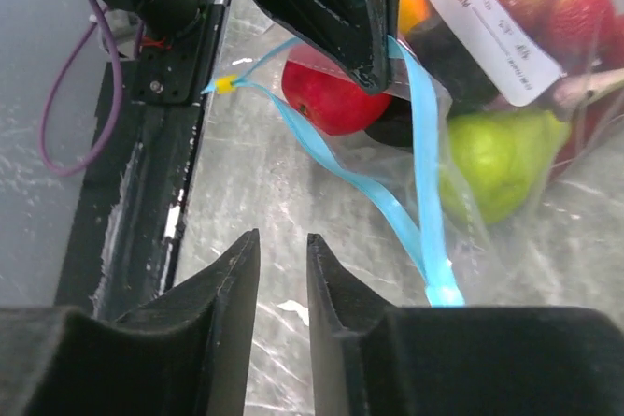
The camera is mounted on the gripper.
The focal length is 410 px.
**Question:** In the unaltered camera image, is the green pear near <505, 144> to the left or right of the gripper?
**Answer:** Right

**Question:** If the green pear near <505, 144> were dragged vertically to the bottom of the photo, would the bottom-left quarter contain it?
**Answer:** No

